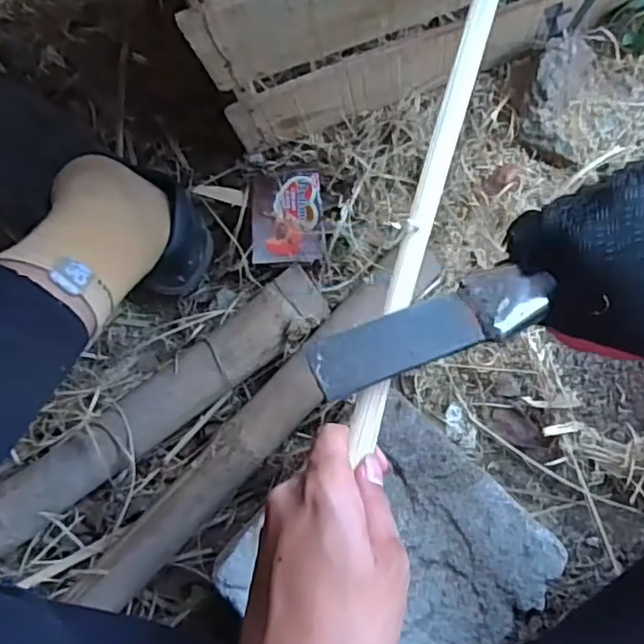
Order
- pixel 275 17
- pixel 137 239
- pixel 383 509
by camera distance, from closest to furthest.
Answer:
1. pixel 383 509
2. pixel 275 17
3. pixel 137 239

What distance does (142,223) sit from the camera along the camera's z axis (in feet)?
1.750

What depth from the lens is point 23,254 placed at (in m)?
0.450

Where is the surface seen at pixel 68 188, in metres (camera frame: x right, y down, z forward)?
(-0.200, -0.105, 0.513)

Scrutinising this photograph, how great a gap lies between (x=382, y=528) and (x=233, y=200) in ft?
1.260

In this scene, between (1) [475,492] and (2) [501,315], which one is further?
(1) [475,492]

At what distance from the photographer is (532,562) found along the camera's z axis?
436 millimetres

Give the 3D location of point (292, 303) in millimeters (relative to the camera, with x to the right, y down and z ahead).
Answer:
(-24, -15, 537)

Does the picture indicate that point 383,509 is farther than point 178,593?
No

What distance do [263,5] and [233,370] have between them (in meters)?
0.285

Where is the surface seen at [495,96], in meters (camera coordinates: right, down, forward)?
(0.158, -0.202, 0.553)

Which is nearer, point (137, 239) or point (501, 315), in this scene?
point (501, 315)

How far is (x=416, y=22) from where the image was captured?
458 millimetres

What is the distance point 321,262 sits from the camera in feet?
1.861

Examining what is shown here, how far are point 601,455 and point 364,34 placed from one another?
0.392 metres

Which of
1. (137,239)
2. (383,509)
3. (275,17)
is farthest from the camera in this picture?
(137,239)

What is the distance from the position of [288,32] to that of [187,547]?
0.429 meters

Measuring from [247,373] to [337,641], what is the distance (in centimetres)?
32.9

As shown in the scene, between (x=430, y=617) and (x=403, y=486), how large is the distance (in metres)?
0.096

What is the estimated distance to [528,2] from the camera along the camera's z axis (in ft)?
1.672

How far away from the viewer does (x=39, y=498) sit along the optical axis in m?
0.544

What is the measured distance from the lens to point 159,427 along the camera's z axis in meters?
0.547

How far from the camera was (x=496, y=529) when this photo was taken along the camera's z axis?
1.444 feet
